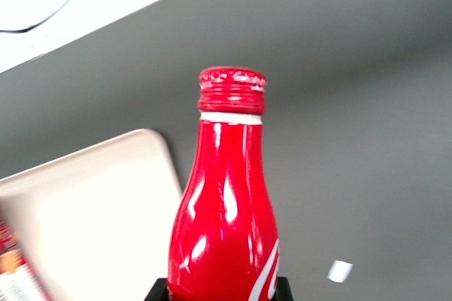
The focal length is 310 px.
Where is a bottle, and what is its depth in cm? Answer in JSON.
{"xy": [223, 248], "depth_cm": 11.6}
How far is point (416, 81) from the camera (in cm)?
37.7
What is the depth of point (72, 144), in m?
0.46
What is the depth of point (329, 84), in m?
0.39
